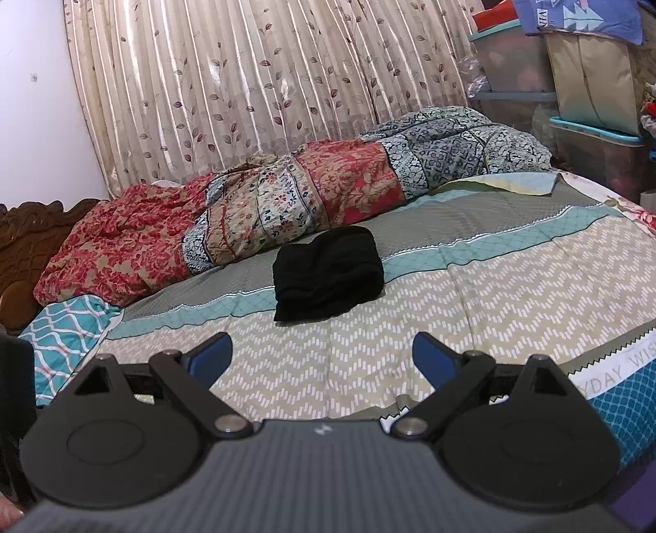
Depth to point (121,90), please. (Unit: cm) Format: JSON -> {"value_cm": 114.6}
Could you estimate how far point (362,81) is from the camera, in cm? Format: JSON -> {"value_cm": 122.2}
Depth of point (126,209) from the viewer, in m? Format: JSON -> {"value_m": 1.079}
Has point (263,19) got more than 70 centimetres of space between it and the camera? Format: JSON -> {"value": true}
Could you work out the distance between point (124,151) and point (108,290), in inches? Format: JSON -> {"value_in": 35.0}
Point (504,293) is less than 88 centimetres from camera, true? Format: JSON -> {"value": true}
